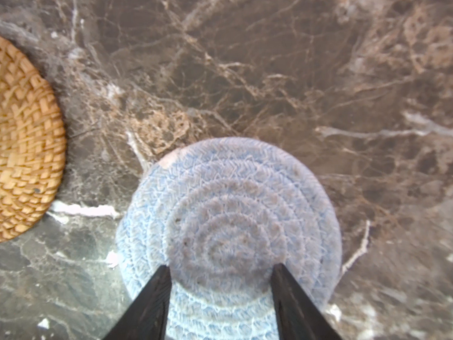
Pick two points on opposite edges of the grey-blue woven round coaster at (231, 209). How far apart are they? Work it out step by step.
Physical size ≈ 11.2 cm
Edges: (116, 239), (340, 237)
Size in the image = √((340 − 116)² + (239 − 237)²) = 224 px
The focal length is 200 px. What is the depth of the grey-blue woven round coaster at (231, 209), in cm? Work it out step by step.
Distance from the camera = focal length × physical size ÷ size in the image = 200 × 11.2 ÷ 224 = 10.0 cm
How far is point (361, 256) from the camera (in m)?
0.096
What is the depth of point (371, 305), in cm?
9.8
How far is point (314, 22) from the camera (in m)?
0.088
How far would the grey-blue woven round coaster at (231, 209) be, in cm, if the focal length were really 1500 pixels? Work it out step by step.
Distance from the camera = focal length × physical size ÷ size in the image = 1500 × 11.2 ÷ 224 = 75.0 cm
